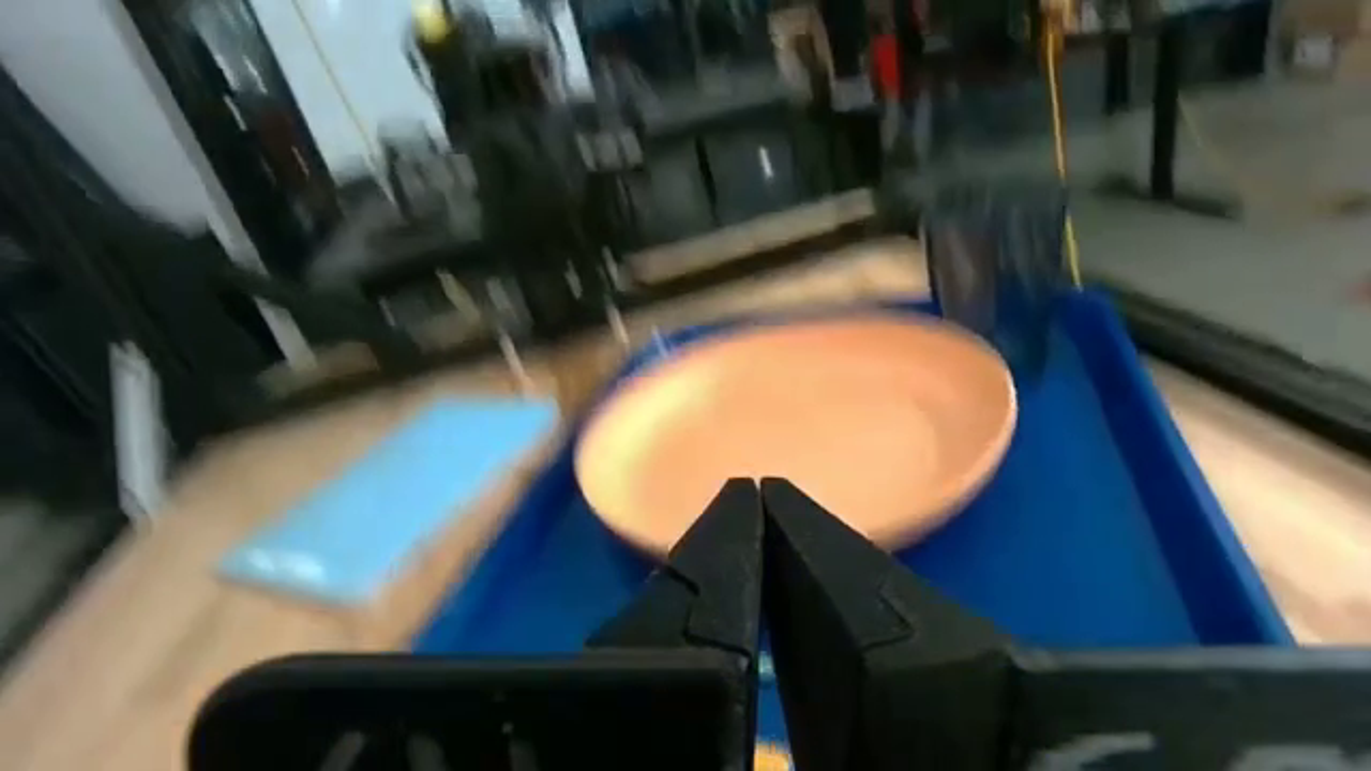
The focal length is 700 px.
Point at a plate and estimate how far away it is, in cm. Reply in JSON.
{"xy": [853, 405], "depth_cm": 44.8}
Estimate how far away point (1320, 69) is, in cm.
388.9
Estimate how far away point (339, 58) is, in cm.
275.5
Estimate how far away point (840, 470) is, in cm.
39.3
